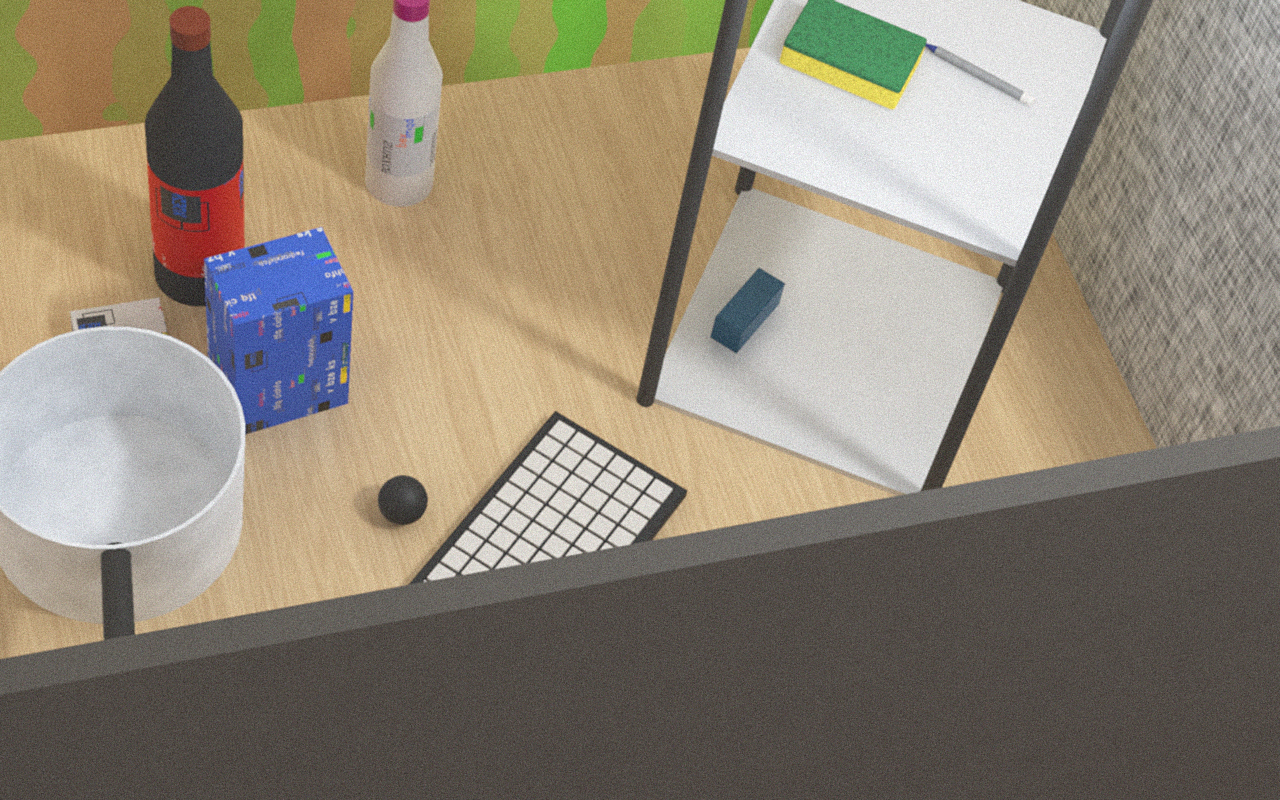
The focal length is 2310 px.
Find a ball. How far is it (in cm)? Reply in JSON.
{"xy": [402, 500], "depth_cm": 181.4}
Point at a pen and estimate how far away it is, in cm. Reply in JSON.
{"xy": [981, 74], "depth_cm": 175.4}
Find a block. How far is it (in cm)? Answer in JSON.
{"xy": [747, 310], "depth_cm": 196.6}
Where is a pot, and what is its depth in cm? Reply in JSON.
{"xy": [118, 475], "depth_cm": 183.2}
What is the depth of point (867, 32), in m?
1.74
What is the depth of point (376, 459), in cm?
187.7
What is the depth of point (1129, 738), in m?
1.64
